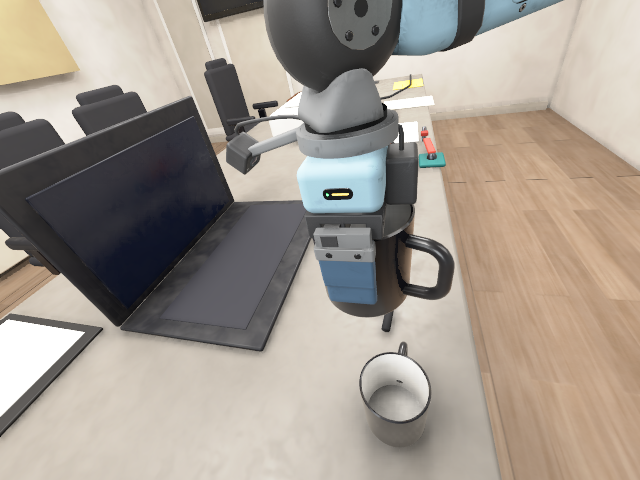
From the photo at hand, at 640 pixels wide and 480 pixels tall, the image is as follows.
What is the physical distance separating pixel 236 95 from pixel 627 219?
322.2 cm

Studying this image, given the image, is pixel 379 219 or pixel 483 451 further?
pixel 483 451

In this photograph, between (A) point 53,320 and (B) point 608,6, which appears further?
(B) point 608,6

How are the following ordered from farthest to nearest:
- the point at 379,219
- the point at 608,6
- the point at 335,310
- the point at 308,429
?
the point at 608,6
the point at 335,310
the point at 308,429
the point at 379,219

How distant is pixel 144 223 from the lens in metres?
0.67

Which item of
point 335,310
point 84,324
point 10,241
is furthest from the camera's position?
point 10,241

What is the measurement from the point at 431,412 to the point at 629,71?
319.6cm

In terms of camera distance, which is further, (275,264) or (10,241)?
(10,241)

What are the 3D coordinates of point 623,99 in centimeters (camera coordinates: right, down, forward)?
(238.3, -110.3, 217.5)

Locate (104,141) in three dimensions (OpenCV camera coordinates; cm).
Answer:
(-45.0, -20.6, 57.9)

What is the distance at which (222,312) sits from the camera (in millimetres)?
599

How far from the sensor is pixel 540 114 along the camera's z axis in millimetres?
3191

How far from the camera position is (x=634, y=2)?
2.09m

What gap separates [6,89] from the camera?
2441mm

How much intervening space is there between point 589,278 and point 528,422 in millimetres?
864

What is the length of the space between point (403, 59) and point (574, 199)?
2.52 m

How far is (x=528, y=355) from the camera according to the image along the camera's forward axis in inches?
44.99

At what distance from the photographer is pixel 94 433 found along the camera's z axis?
1.500ft

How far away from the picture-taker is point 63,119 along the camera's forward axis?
9.348ft

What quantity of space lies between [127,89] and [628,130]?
509.4 centimetres

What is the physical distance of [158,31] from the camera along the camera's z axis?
12.557ft

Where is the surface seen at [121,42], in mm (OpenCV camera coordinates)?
(-2443, -2431, 3410)

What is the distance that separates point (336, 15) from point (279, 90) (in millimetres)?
4317
